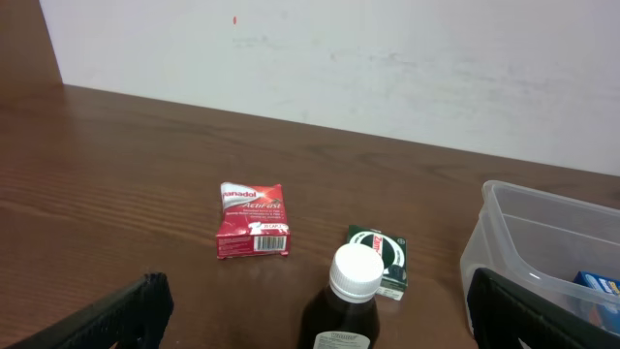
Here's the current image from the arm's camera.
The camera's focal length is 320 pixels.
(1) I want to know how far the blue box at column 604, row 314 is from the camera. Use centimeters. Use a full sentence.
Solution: Relative to the camera, the blue box at column 604, row 314 sits at a depth of 21.4 centimeters.
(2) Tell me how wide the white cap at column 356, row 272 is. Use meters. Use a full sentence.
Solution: The width across the white cap at column 356, row 272 works out to 0.028 meters.
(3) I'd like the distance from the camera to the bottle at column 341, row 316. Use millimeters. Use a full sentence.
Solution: The bottle at column 341, row 316 is at a depth of 185 millimeters.
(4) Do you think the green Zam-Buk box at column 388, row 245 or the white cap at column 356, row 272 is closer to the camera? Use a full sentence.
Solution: Depth-wise, of the green Zam-Buk box at column 388, row 245 and the white cap at column 356, row 272, the nearer is the white cap.
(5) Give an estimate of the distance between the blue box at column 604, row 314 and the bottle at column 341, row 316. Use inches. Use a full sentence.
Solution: A string stretched from the blue box at column 604, row 314 to the bottle at column 341, row 316 would measure 7.3 inches.
